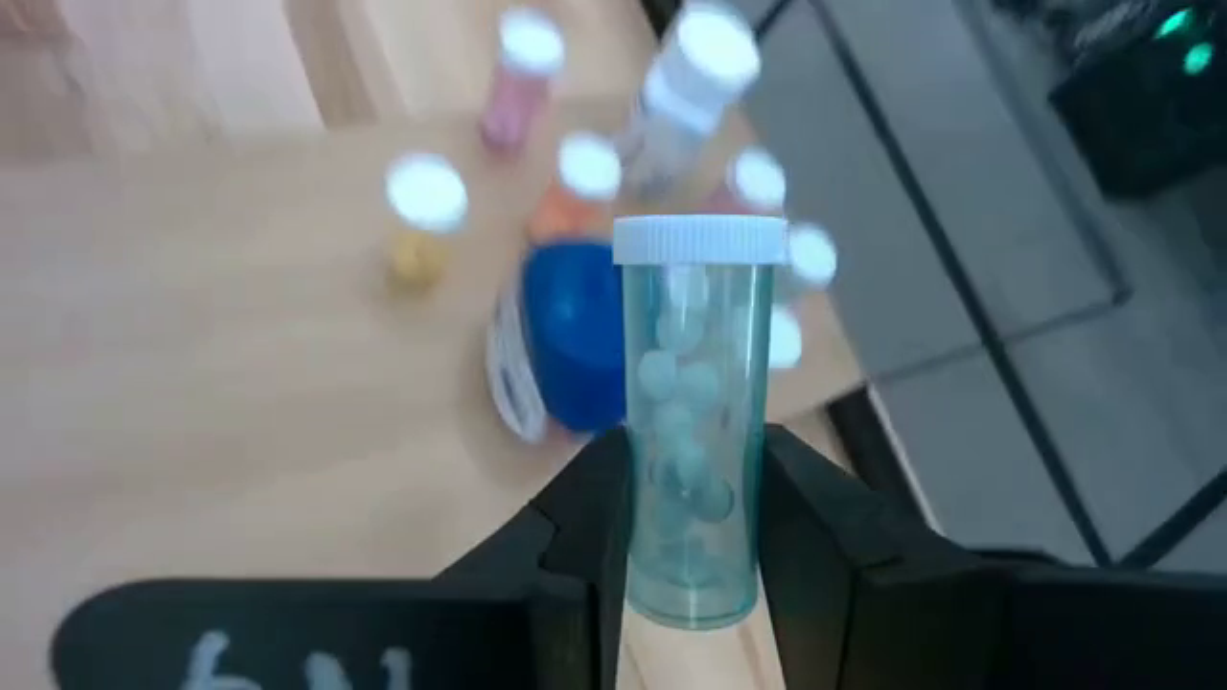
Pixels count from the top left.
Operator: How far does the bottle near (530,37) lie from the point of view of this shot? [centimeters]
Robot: Estimated at 25.3 centimeters.
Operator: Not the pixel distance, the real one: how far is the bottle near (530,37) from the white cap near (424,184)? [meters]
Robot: About 0.084 meters, straight-line.
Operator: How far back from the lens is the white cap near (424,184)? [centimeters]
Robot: Depth: 21.7 centimeters.
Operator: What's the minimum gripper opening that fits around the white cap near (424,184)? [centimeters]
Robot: It's about 2.6 centimeters across.
